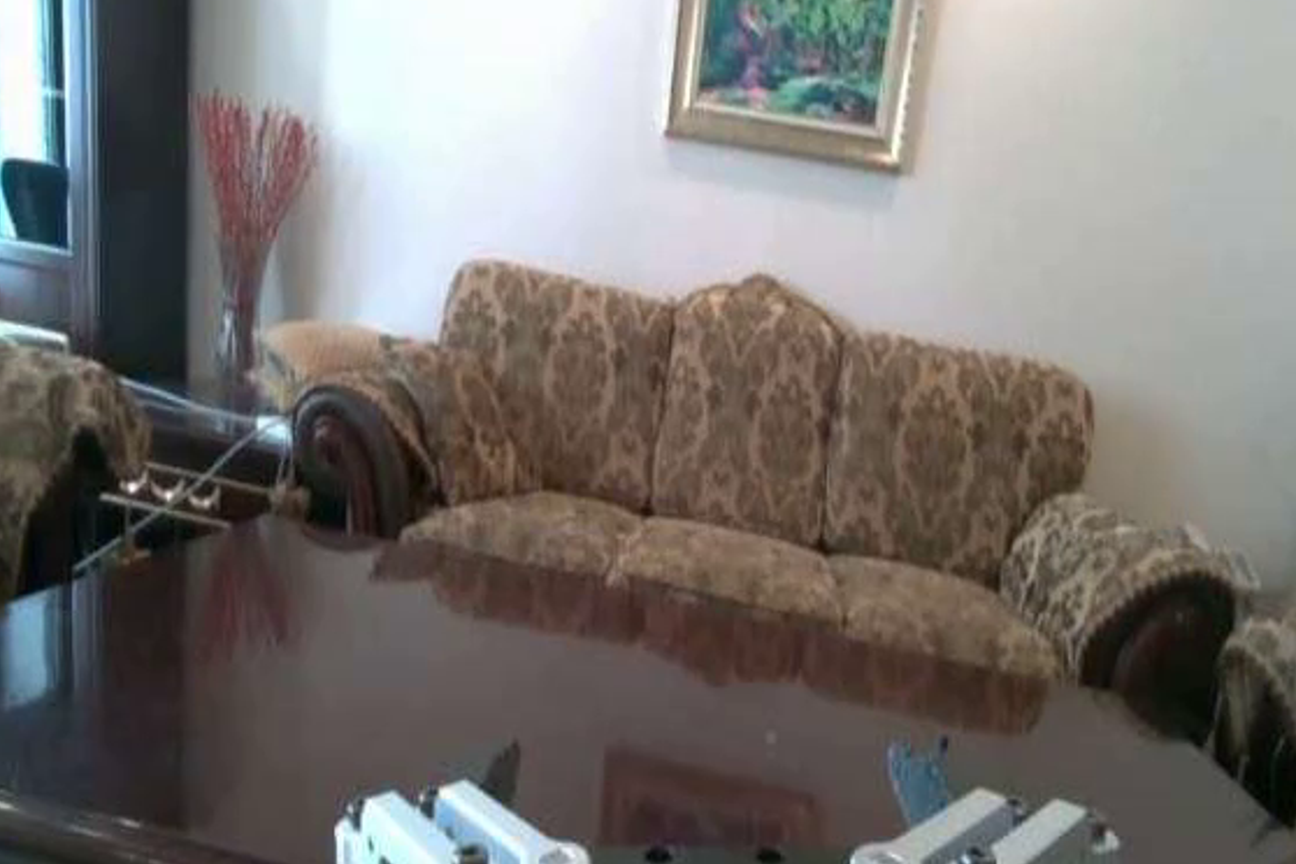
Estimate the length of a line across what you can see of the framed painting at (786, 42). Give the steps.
True size ≈ 78.4 cm
Edge pixels: (680, 29), (915, 58)
Size in pixels = √((915 - 680)² + (58 - 29)²) = 237 px
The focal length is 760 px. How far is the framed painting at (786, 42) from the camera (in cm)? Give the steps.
Distance = focal length × true size / size in pixels = 760 × 78.4 / 237 = 251.4 cm
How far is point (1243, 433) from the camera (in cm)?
247.8
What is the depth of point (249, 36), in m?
2.788
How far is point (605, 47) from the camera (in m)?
2.629
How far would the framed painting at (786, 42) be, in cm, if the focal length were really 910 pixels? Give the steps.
Distance = focal length × true size / size in pixels = 910 × 78.4 / 237 = 301.0 cm
